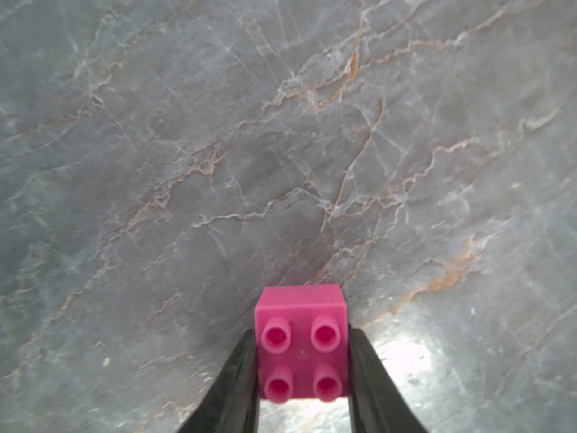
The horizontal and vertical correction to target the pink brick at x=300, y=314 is 0.000 m right and 0.021 m up.
